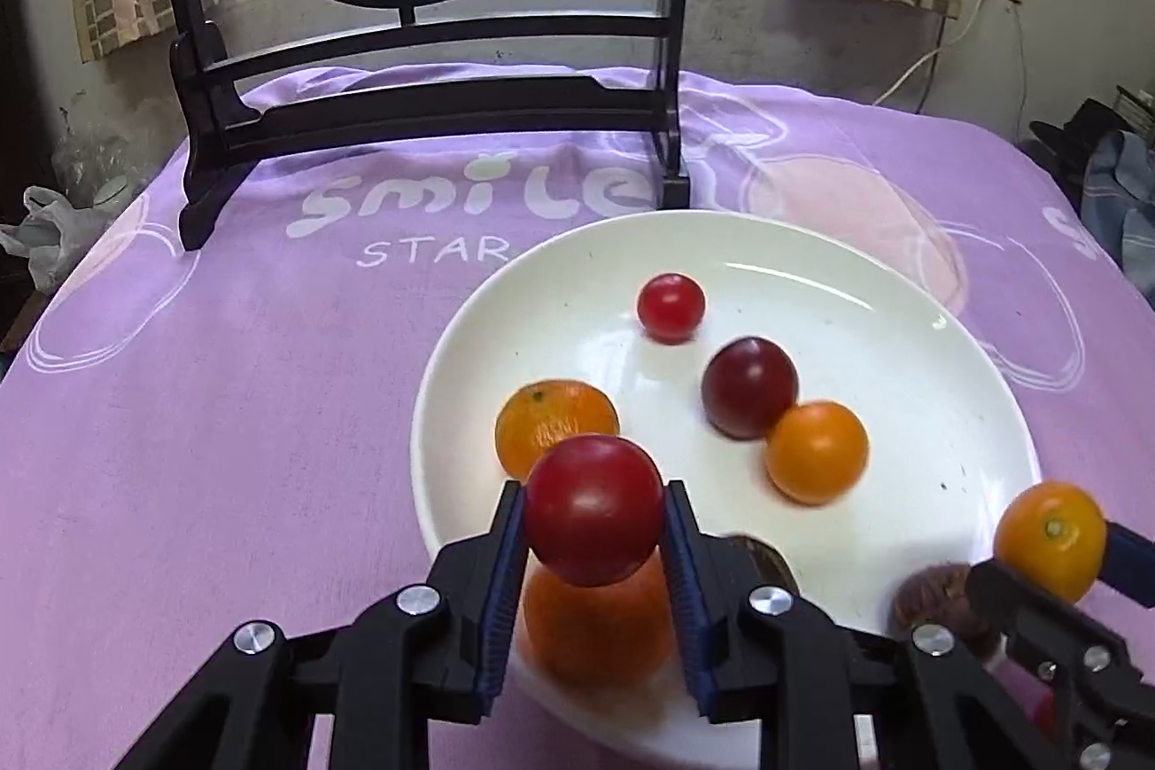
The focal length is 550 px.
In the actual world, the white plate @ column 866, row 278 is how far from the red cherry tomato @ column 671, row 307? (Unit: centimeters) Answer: 11.3cm
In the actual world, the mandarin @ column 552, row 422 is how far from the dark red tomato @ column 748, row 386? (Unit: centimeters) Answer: 7.5cm
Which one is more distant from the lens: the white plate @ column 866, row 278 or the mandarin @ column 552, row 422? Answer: the white plate
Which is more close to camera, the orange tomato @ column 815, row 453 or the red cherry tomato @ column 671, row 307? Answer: the orange tomato
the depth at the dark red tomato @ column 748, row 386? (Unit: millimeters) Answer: 196mm
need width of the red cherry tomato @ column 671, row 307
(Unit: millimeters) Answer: 31mm
